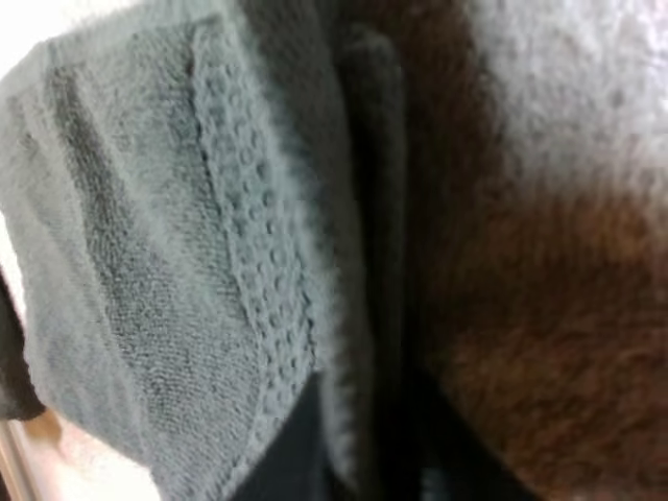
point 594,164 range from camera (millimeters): 91
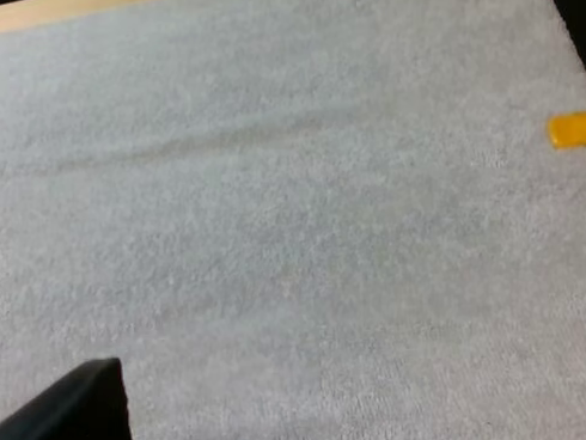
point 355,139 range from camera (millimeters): 505
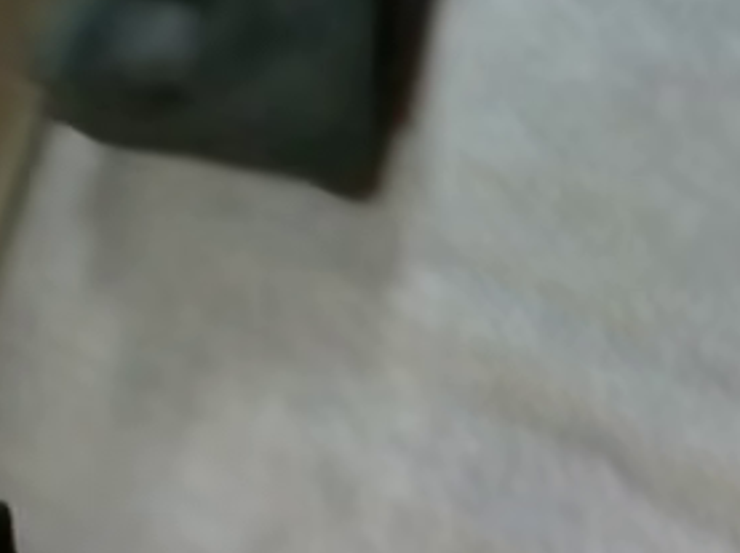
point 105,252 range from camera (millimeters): 615
